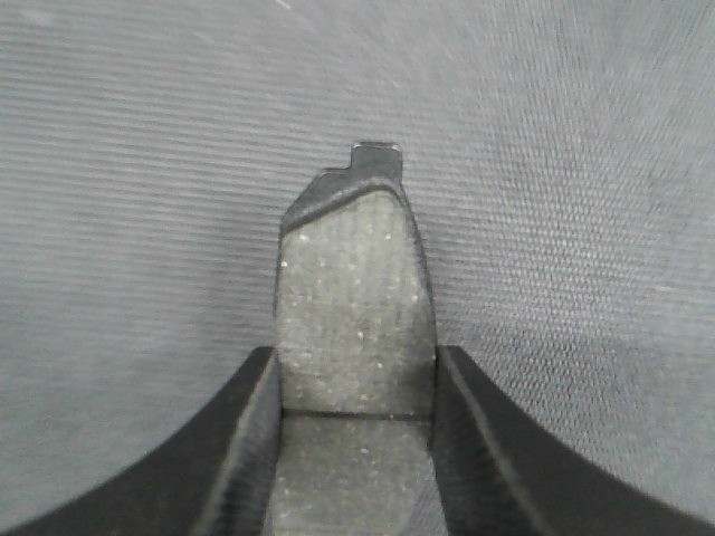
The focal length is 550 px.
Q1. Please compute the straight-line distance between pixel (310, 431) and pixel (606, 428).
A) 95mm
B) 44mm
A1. A) 95mm

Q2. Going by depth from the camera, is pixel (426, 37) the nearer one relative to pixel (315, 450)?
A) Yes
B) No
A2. B) No

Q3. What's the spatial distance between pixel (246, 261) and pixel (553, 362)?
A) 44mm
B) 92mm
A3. B) 92mm

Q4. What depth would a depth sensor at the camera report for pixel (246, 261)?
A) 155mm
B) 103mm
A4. A) 155mm

